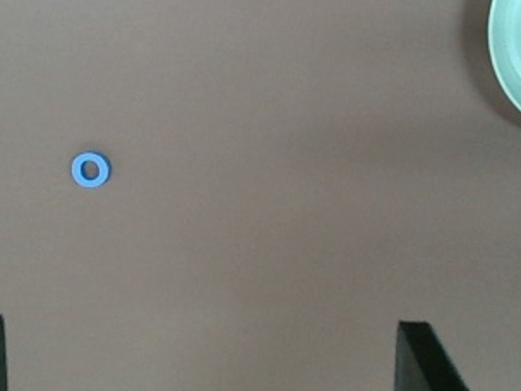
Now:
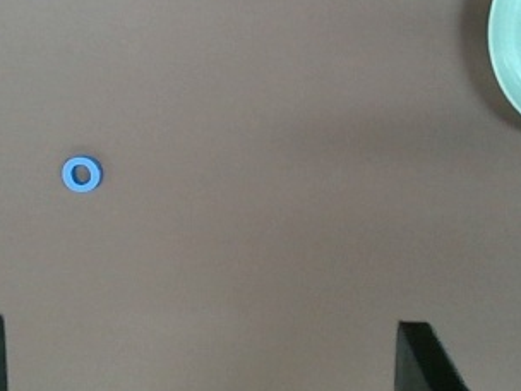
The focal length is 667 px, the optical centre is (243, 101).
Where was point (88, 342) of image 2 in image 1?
[94, 337]
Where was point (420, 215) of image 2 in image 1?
[423, 211]
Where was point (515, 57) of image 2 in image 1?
[515, 56]
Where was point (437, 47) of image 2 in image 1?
[439, 46]
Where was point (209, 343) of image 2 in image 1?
[215, 339]
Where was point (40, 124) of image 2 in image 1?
[49, 121]
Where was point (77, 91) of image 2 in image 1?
[87, 89]
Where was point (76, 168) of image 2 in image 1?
[85, 164]
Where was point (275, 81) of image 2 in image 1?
[280, 79]
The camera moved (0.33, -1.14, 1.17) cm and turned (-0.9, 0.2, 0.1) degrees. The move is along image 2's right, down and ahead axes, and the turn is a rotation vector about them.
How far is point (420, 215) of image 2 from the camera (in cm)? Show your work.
In image 1: (423, 211)
Lens distortion: small
Corrected for the turn = (423, 211) rotated by (0.9, -0.2, -0.1) degrees = (420, 200)
Parallax in y = 200 − 215 = -15 px
Pixels from centre = 200 − 101 = 99 px
Depth = (focal length × move down − pixels from centre × move ahead) / parallax = (667 × (-1.14) − 99 × 1.17) / (-15) = (-760.38 − 115.83) / (-15) = -876.21 / (-15) = 58.4 cm
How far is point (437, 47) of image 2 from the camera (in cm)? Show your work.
In image 1: (439, 46)
Lens distortion: small
Corrected for the turn = (439, 46) rotated by (0.9, -0.2, -0.1) degrees = (437, 35)
Parallax in y = 35 − 47 = -12 px
Pixels from centre = 35 − 101 = -66 px
Depth = (focal length × move down − pixels from centre × move ahead) / parallax = (667 × (-1.14) − (-66) × 1.17) / (-12) = (-760.38 − (-77.22)) / (-12) = -683.16 / (-12) = 56.9 cm
